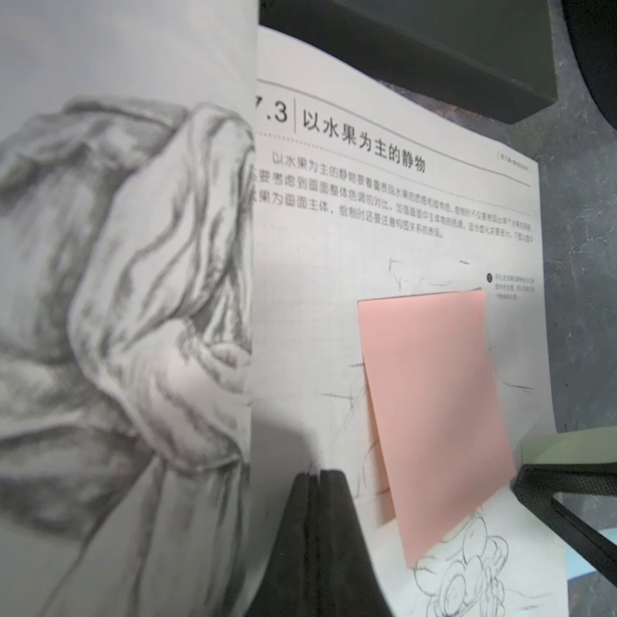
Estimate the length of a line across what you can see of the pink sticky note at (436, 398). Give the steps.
True size ≈ 8.5 cm
Endpoints: (418, 296), (458, 523)
Apparent size = √((458 − 418)² + (523 − 296)²) = 230 px
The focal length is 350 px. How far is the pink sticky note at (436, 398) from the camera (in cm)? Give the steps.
Depth = focal length × true size ÷ apparent size = 350 × 8.5 ÷ 230 = 12.9 cm
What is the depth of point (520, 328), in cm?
17.3
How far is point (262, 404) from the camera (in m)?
0.094
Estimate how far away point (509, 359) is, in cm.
16.6
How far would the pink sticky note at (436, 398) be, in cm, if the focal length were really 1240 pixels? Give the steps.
Depth = focal length × true size ÷ apparent size = 1240 × 8.5 ÷ 230 = 45.8 cm
